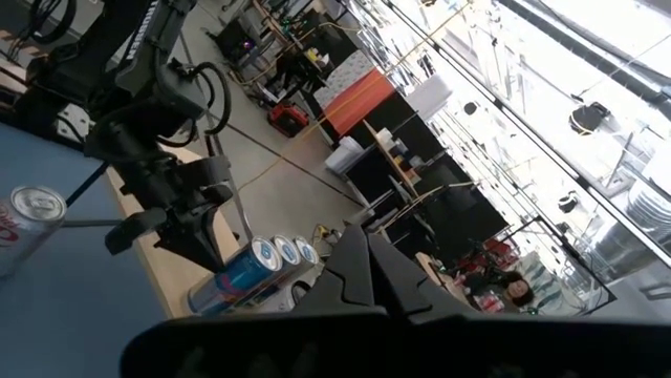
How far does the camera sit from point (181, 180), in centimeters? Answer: Depth: 39.7 centimeters.
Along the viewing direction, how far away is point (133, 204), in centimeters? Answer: Close to 48.2 centimeters.
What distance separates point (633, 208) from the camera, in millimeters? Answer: Point (633, 208) sits about 3534 millimeters away.
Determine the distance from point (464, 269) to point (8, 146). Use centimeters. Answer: Roughly 328.3 centimeters in a straight line.
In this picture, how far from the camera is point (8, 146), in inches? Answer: Looks like 21.6 inches.
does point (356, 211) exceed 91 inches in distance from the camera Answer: yes
